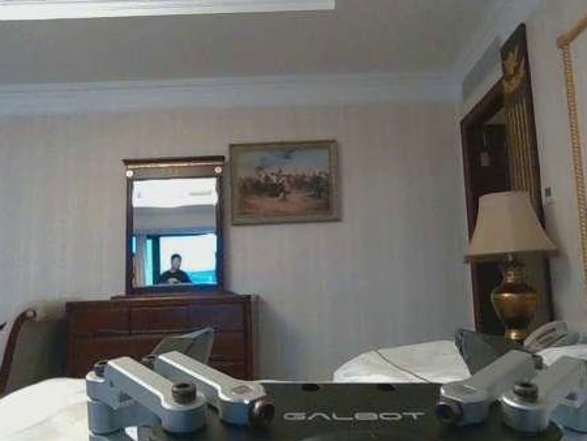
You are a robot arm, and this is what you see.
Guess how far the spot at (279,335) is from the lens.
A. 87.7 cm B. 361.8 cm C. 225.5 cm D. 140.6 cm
B
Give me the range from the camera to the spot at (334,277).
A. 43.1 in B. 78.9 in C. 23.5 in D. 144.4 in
D
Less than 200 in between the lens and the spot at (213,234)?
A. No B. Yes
B
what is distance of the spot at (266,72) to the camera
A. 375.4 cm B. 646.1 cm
A
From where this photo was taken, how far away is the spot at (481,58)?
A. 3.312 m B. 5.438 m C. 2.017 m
A
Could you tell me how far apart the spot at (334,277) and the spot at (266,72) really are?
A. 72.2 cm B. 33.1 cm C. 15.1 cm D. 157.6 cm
D
